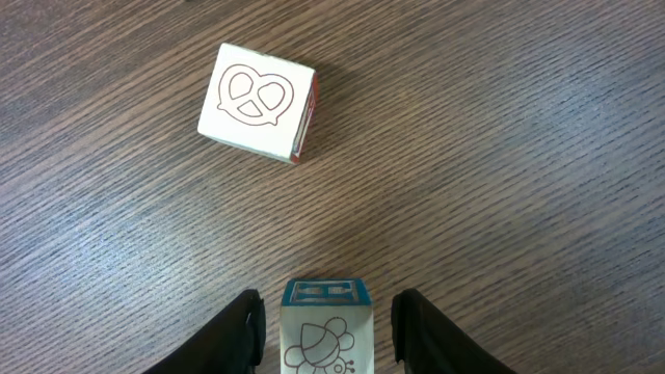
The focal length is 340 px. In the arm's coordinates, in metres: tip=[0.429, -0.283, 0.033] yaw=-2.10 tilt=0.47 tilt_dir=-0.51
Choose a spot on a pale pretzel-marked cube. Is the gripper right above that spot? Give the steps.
Pale pretzel-marked cube: at (260, 103)
Where the gripper would land: (330, 299)
Offset right in the picture ≈ -0.022 m
Offset up in the picture ≈ 0.060 m
Picture right, in the arm's axes = (cos(yaw), sin(yaw)) = (cos(-2.10), sin(-2.10)) = (-0.505, -0.863)
Picture up, in the arm's axes = (-sin(yaw), cos(yaw)) = (0.863, -0.505)
Move = offset right * picture right + offset up * picture up = -0.022 * (-0.505, -0.863) + 0.060 * (0.863, -0.505) = (0.063, -0.011) m
New position = tip + move = (0.429, -0.283) + (0.063, -0.011) = (0.492, -0.294) m
Distance to move = sqrt(0.063^2 + (-0.011)^2) = 0.064 m
Lined up (within 0.02 m)? 0.064 >= 0.02, so no
